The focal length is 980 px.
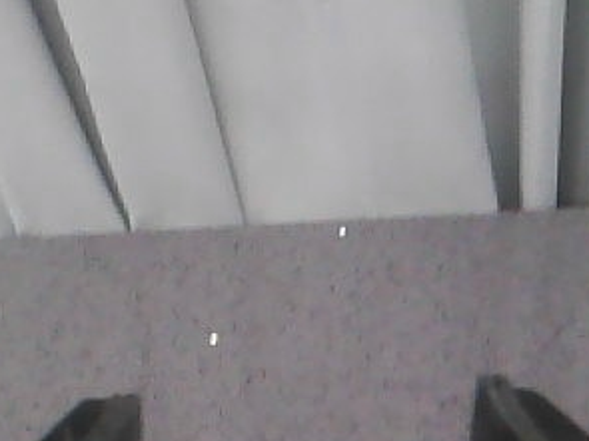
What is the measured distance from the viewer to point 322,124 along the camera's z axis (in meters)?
0.690

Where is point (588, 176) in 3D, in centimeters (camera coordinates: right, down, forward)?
(21.9, -3.3, 73.1)

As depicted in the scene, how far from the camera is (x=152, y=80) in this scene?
650 millimetres

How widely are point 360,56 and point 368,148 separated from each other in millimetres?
76

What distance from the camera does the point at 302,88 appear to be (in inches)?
26.49

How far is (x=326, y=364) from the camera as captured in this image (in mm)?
625

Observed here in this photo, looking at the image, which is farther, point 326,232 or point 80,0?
point 326,232

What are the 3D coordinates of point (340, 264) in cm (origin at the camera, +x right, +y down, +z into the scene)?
(3.3, 3.1, 69.7)

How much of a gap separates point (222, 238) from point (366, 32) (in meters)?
0.192

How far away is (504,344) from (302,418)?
13.9cm

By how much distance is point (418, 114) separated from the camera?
677 mm

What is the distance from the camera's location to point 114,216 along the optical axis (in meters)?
0.740

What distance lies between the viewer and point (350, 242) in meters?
0.715

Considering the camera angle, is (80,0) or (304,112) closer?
(80,0)

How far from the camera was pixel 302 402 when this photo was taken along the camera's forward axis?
0.603 metres

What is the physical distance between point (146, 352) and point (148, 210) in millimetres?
129

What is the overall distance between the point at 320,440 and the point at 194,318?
0.450 feet

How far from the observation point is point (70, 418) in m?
0.108

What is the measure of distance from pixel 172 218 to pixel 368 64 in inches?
7.67

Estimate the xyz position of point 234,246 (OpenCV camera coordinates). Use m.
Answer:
(-0.044, 0.019, 0.723)

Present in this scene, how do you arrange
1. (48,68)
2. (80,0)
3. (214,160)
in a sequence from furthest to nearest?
(214,160)
(48,68)
(80,0)

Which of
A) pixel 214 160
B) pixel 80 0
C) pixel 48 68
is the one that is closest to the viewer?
pixel 80 0

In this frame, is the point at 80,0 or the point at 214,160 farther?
the point at 214,160
